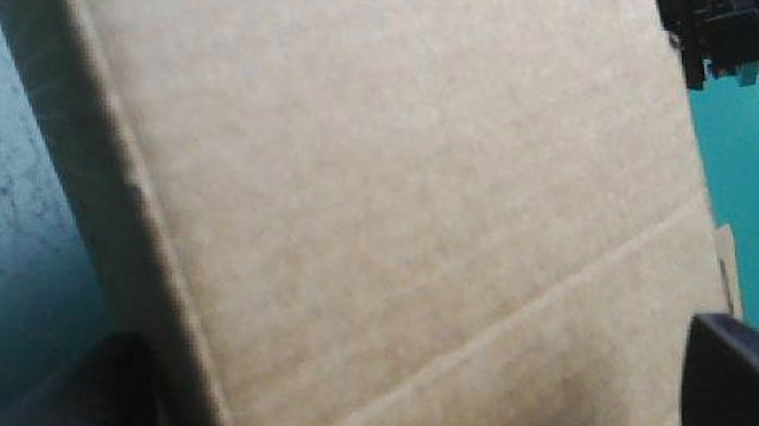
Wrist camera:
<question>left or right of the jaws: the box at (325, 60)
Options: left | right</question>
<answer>left</answer>
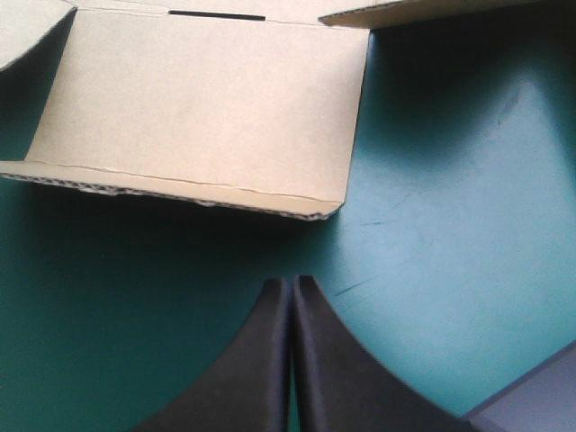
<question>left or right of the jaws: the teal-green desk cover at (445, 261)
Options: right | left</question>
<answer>right</answer>
